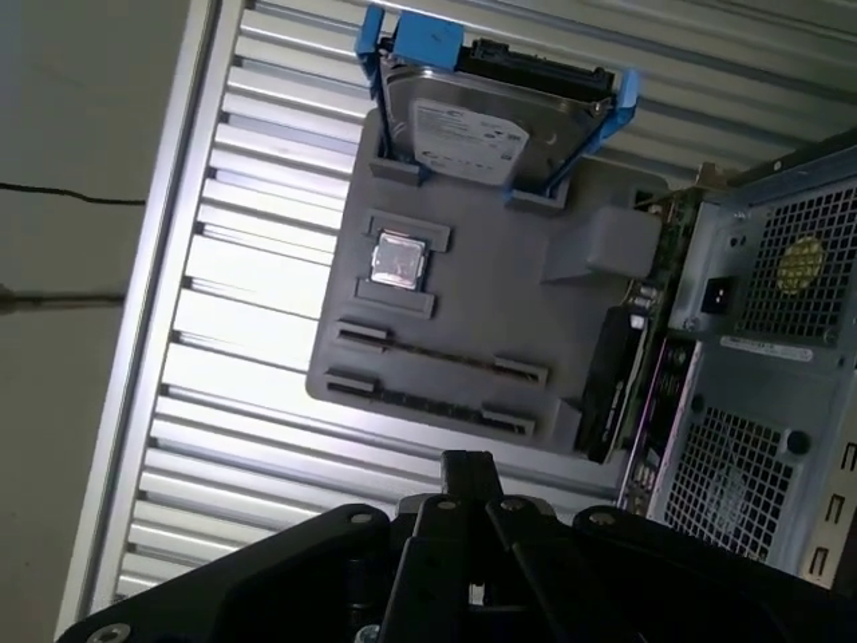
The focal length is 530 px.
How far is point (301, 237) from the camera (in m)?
0.370
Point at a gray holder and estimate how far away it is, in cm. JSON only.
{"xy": [516, 302], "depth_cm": 36.5}
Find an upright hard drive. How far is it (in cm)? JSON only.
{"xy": [488, 127], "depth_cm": 25.7}
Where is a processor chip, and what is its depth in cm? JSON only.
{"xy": [399, 259], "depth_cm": 35.2}
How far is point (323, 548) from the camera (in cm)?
9.9
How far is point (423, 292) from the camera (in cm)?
35.8
